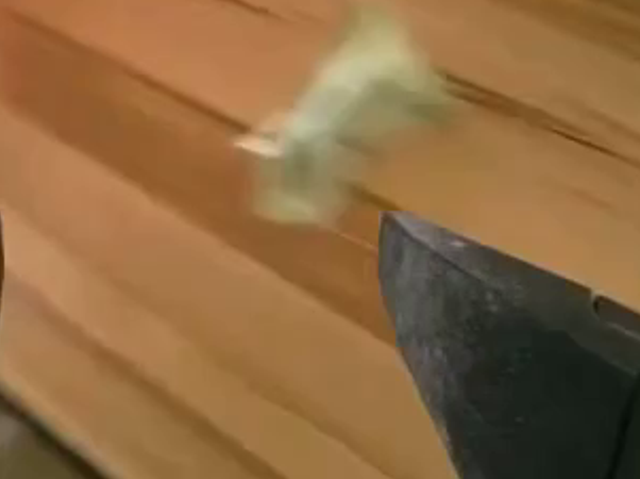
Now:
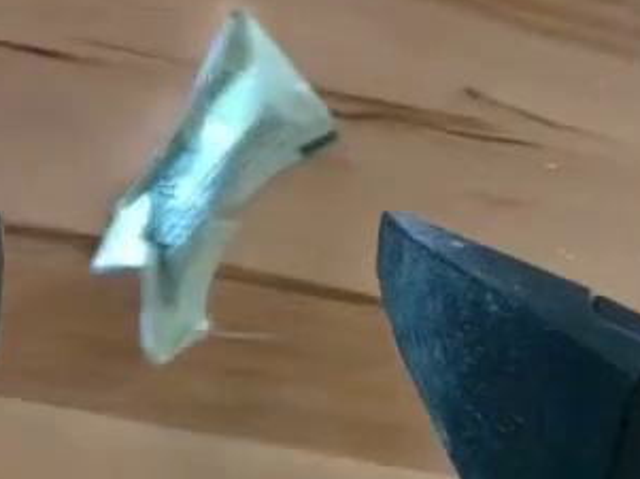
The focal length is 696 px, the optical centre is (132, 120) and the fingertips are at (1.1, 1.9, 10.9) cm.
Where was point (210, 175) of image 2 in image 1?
[336, 112]
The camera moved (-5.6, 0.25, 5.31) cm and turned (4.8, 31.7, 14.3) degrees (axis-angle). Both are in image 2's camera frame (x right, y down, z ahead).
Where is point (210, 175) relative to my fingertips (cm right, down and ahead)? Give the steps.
In image 1: (336, 112)
Lens distortion: small
Without the rotation = (336, 112) rotated by (-4.8, -31.7, -14.3) degrees = (-56, 170)
Disparity in x = -56 - 210 = -266 px
Pixels from centre = -56 - 132 = -188 px
Depth = (focal length * move right - pixels from centre * move ahead) / disparity = (696 * (-5.6) - (-188) * 5.31) / (-266) = (-3897.6 - (-998.28)) / (-266) = -2899.32 / (-266) = 10.9 cm
Right of the camera = (x - centre x) * depth / focal length = (210 - 132) * 10.9 / 696 = 1.2 cm
Down from the camera = (y - centre y) * depth / focal length = (175 - 120) * 10.9 / 696 = 0.9 cm
Offset = (right, down, depth) - fingertips = (1.2, 0.9, 10.9) - (1.1, 1.9, 10.9) = (0.1, -1.0, 0.0) cm
Between the fingers? yes
